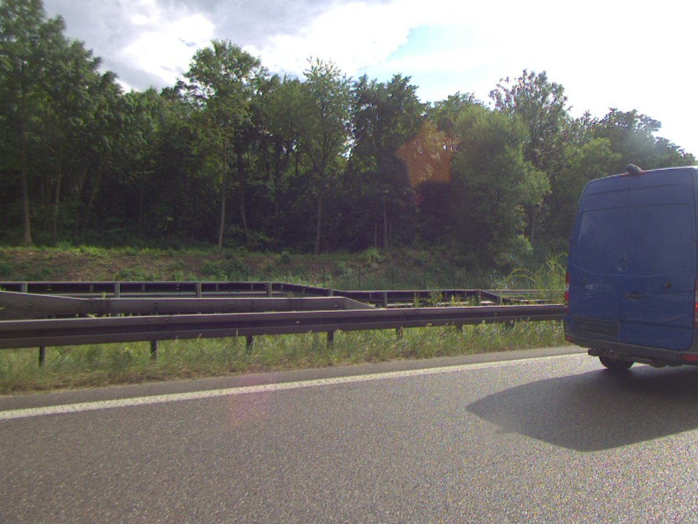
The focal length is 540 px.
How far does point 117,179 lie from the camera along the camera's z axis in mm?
59886

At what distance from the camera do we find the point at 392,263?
139 ft

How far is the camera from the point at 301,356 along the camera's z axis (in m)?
7.81

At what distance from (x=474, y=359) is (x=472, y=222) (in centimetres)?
4168

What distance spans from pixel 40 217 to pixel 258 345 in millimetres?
40891

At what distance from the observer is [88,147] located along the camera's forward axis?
50964 mm

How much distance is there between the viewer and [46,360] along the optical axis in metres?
6.95

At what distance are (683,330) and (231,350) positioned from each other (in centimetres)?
559

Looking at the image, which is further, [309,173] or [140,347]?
[309,173]

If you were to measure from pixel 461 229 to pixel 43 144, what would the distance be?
35.4 meters

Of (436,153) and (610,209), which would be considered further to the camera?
(436,153)

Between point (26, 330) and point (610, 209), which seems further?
point (26, 330)

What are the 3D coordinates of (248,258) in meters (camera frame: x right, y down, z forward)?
(-7.04, -0.23, 38.34)

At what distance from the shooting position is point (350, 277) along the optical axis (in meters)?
38.3

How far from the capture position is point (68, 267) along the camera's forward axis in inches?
1307

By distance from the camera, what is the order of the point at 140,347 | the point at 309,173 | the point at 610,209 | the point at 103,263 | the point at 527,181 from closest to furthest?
the point at 610,209
the point at 140,347
the point at 103,263
the point at 527,181
the point at 309,173

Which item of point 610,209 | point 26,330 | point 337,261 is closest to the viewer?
point 610,209

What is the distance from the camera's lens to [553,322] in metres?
6.63

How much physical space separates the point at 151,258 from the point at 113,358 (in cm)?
3023

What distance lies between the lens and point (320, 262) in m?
39.9

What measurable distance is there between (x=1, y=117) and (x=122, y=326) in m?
45.3

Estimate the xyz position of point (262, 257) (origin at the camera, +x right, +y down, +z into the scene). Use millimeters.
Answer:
(-6140, -328, 38828)

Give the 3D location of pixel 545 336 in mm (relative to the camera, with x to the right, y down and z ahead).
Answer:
(2447, 893, 6712)
